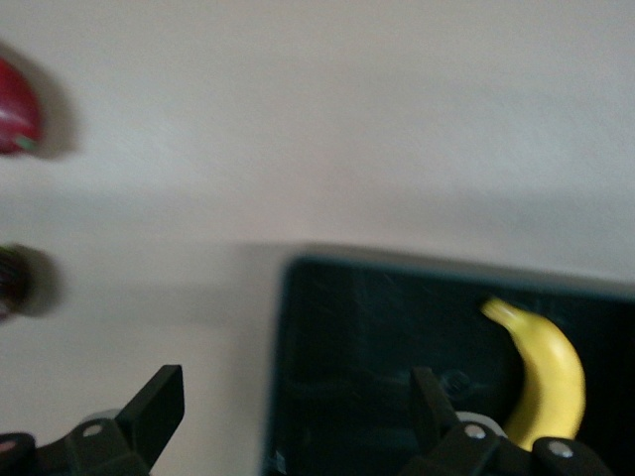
Between the box near 377,336 and the banana near 549,369, the object the gripper's fingertips would have to travel farther to reach is the banana.
Left/right direction to push the red fruit near 16,119 to the banana near 549,369: right.
Since the box near 377,336 won't move, the maroon fruit near 10,282 must go to the right in the image to meet it.
